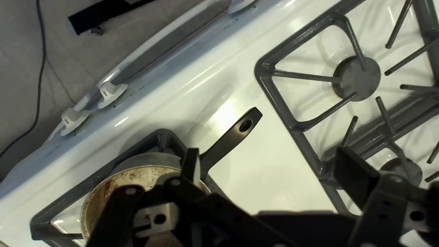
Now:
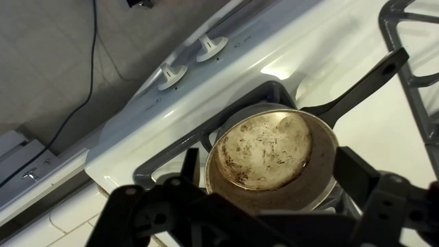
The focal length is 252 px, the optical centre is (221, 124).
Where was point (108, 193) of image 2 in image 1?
[6, 242]
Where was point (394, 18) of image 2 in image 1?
[266, 73]
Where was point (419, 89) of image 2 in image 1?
[302, 132]
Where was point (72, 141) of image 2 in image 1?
hidden
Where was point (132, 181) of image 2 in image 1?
[31, 229]
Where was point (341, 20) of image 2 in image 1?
[220, 75]
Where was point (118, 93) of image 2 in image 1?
hidden
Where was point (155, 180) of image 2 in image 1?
[56, 226]
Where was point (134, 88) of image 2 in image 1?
hidden
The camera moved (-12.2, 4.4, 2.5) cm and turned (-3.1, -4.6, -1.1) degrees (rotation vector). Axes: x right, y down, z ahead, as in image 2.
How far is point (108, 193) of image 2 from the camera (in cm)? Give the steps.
Same point in image 1: (6, 242)
Lens distortion: small
Corrected for the turn = (6, 242) rotated by (3.1, 4.6, 1.1) degrees = (41, 216)
Parallax in x = 41 - 108 = -67 px
Pixels from centre = 41 - 221 = -180 px
Depth = (focal length * move right - pixels from centre * move ahead) / parallax = (252 * (-12.2) - (-180) * 2.5) / (-67) = (-3074.4 - (-450)) / (-67) = -2624.4 / (-67) = 39.2 cm
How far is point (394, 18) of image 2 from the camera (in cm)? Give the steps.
Same point in image 1: (266, 73)
Lens distortion: small
Corrected for the turn = (266, 73) rotated by (3.1, 4.6, 1.1) degrees = (289, 59)
Parallax in x = 289 - 394 = -105 px
Pixels from centre = 289 - 221 = 68 px
Depth = (focal length * move right - pixels from centre * move ahead) / parallax = (252 * (-12.2) - 68 * 2.5) / (-105) = (-3074.4 - 170) / (-105) = -3244.4 / (-105) = 30.9 cm
